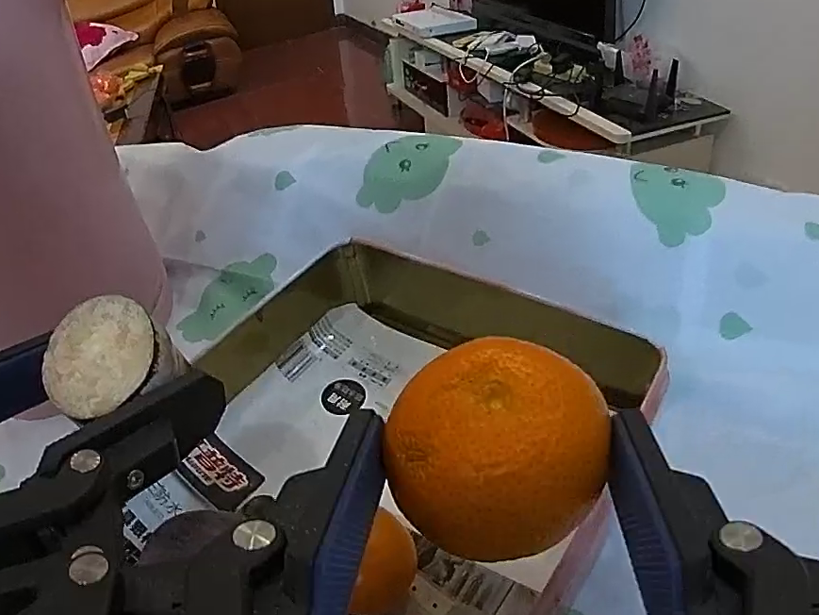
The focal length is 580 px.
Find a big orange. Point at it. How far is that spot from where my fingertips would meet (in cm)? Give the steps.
Where the fingertips would meet: at (497, 434), depth ≈ 12.9 cm
Big orange: at (498, 435), depth ≈ 10.2 cm
Forward = object depth - fingertip depth = 10.2 - 12.9 = -2.7 cm
Right of the fingertips ≈ 0.0 cm
Down from the fingertips ≈ -0.8 cm
Total distance = √(forward² + right² + down²) = √((-2.7)² + 0.0² + (-0.8)²) = 2.8 cm
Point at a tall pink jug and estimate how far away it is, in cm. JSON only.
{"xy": [6, 214], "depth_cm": 18.4}
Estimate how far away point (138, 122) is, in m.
1.65
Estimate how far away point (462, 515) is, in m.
0.10
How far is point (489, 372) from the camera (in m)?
0.11
